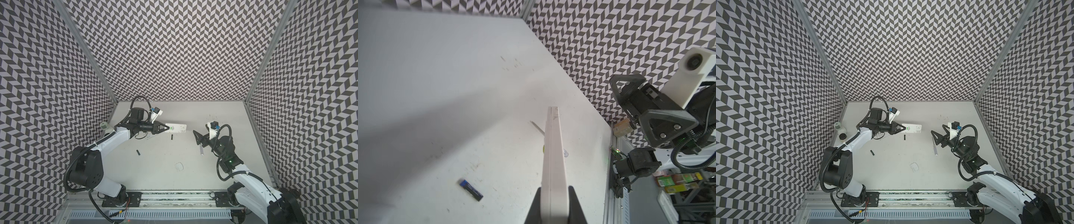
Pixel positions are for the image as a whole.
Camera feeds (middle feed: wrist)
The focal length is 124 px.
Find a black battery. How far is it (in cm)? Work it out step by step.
Location: (471, 190)
Opposite edges: (459, 179), (480, 199)
Span in the image = sqrt((480 - 459)**2 + (199 - 179)**2) = 29 px
Actual span ~ 4.8 cm
Distance from the camera = focal length * actual span / span in the image = 124 * 4.8 / 29 = 20.5 cm
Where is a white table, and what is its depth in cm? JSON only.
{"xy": [435, 86], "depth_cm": 24.9}
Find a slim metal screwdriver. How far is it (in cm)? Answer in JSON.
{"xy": [537, 127], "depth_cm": 36.8}
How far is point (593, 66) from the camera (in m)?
0.651
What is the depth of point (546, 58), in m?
0.592
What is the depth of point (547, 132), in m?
0.103
